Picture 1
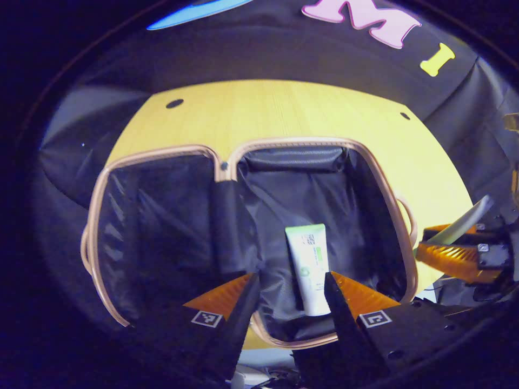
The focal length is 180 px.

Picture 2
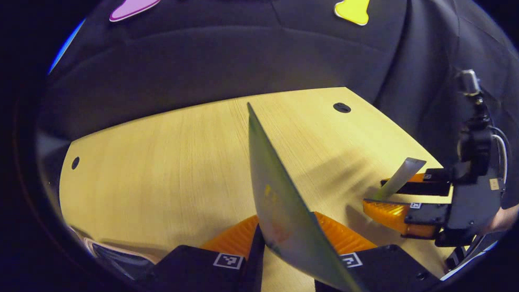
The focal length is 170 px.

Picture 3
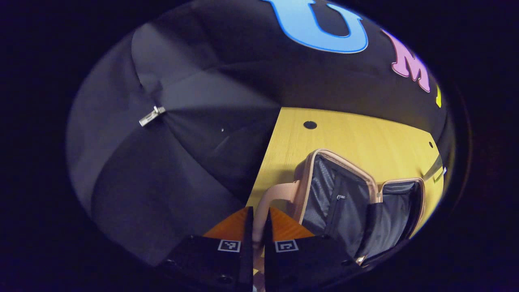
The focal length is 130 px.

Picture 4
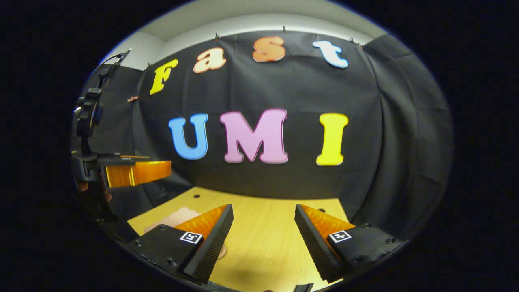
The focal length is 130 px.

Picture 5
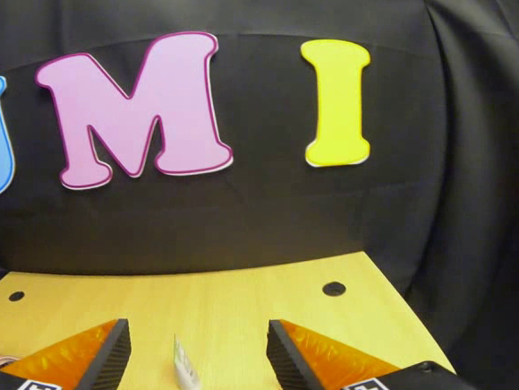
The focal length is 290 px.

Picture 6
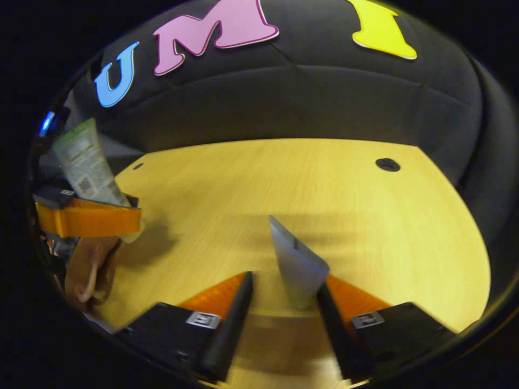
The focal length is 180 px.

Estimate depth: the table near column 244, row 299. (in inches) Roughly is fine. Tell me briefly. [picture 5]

The camera is 24 inches from the table near column 244, row 299.

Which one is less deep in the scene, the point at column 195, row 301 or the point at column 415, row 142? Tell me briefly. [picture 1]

I'd say the point at column 195, row 301.

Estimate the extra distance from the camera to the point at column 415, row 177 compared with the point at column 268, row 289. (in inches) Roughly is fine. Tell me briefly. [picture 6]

Approximately 3 inches.

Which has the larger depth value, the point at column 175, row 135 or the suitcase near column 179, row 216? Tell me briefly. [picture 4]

Farther: the point at column 175, row 135

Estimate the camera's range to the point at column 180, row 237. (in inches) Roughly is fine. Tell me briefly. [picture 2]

The camera is 8 inches from the point at column 180, row 237.

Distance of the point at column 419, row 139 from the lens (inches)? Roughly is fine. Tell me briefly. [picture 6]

That's 12 inches.

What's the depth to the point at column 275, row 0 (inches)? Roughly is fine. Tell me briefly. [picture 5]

It's 19 inches away.

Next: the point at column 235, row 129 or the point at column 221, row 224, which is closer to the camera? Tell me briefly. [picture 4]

Closer: the point at column 221, row 224

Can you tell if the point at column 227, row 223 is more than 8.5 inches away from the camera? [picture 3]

No

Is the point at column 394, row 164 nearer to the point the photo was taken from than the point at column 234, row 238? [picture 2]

No

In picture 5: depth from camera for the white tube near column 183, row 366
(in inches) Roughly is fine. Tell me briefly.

Roughly 13 inches.

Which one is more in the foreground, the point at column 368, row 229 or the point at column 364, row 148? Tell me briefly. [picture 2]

That's the point at column 368, row 229.

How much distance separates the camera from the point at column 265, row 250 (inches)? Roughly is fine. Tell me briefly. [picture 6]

Its depth is about 8 inches.

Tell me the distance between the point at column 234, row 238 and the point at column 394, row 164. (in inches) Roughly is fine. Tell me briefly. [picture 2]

16 inches

